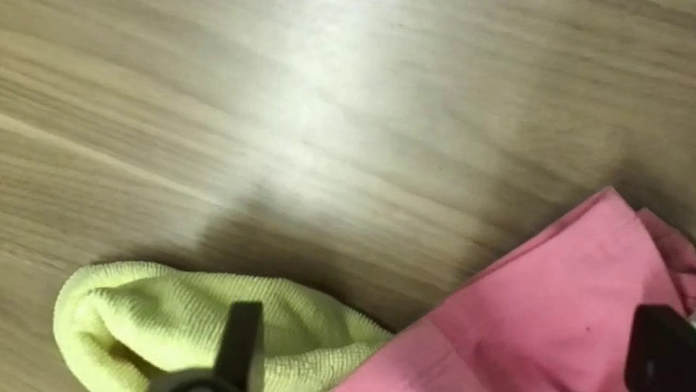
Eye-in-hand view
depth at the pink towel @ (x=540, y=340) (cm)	26
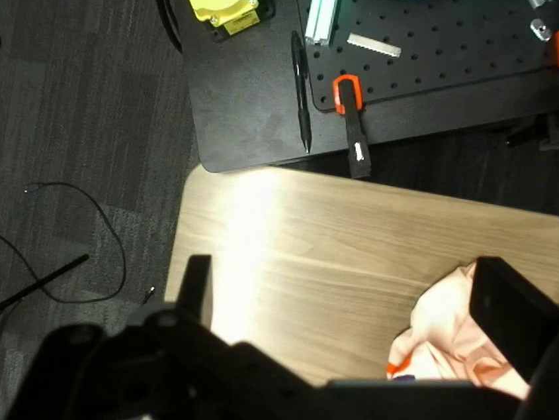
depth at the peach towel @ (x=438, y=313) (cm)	59
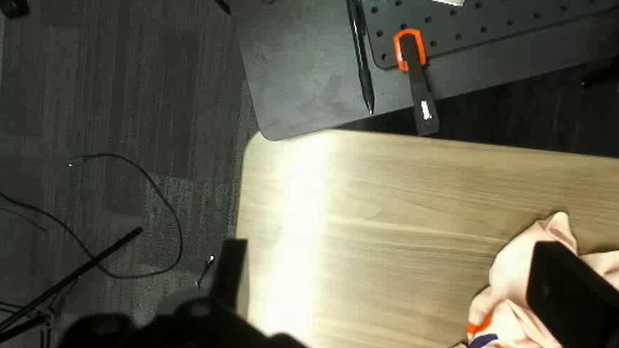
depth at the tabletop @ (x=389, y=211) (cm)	63
